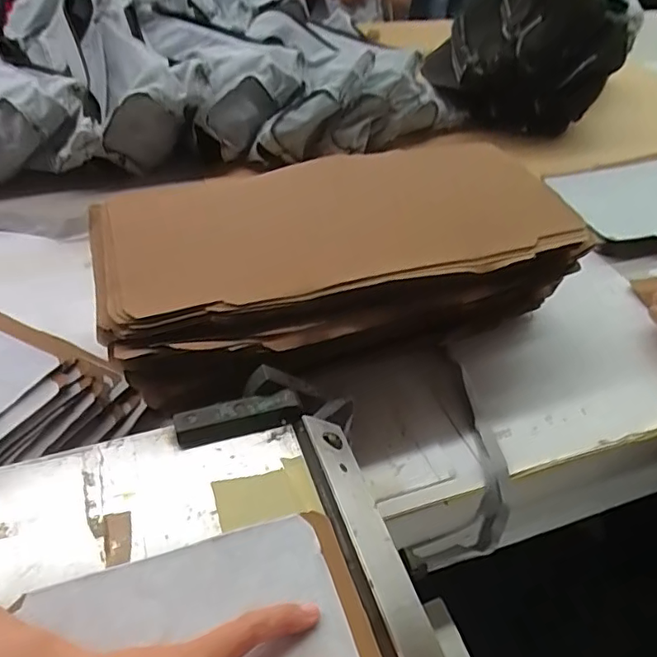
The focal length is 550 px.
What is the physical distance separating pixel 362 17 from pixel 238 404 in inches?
52.49

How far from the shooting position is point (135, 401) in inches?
20.38

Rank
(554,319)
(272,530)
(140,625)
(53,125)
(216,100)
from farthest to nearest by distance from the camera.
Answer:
1. (216,100)
2. (53,125)
3. (554,319)
4. (272,530)
5. (140,625)

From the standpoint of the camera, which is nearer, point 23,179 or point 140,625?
point 140,625

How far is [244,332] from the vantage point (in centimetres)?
41.7

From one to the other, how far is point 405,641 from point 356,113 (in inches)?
29.85

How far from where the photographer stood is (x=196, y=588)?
29.1 centimetres

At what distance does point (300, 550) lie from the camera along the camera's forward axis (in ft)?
1.020

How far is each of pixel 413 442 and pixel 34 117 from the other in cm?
64.5

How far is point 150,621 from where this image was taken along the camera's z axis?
27.8 centimetres

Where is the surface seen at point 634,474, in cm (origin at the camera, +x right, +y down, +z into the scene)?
(32.6, 15.5, 58.3)

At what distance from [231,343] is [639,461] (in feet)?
1.415

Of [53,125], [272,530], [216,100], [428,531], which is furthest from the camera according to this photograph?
[216,100]

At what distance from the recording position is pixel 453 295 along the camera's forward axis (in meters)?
0.482

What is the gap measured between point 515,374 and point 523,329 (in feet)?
0.250

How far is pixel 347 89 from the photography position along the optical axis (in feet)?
2.732

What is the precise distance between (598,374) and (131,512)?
489 millimetres

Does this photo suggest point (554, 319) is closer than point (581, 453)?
No

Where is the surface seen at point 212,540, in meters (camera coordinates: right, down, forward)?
(-0.066, 0.120, 0.311)

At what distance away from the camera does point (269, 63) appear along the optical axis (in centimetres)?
82.1

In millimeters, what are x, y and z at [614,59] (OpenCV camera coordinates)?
(474, -445, 906)

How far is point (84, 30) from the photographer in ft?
2.714

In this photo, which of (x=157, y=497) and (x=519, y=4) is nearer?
(x=157, y=497)
